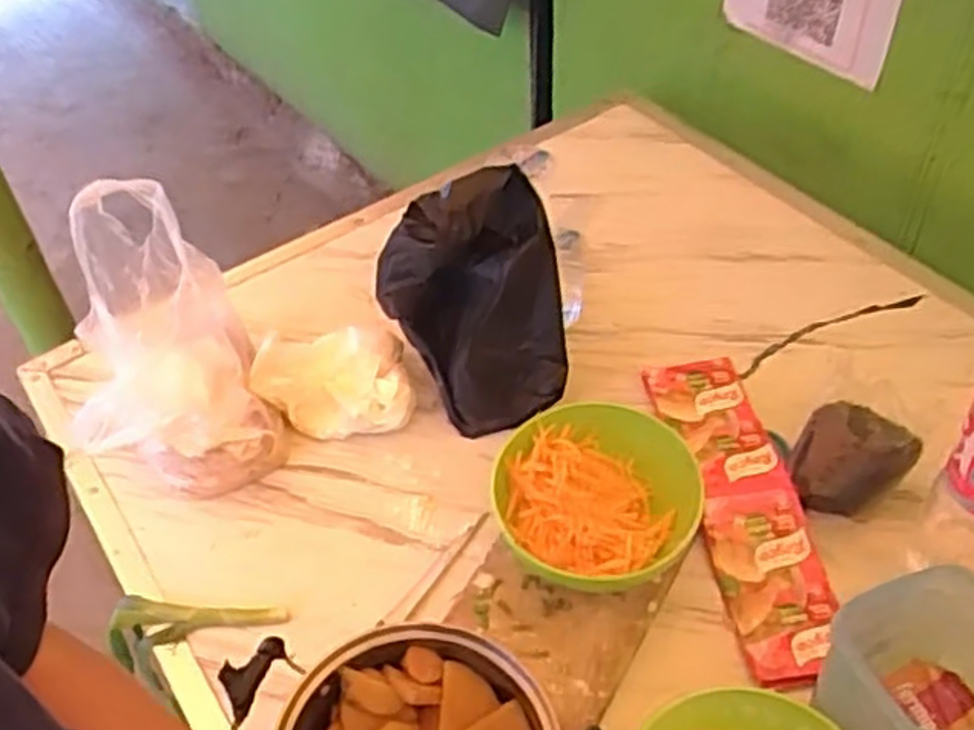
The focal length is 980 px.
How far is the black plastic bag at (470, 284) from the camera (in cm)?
84.1
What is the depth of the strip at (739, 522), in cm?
79.3
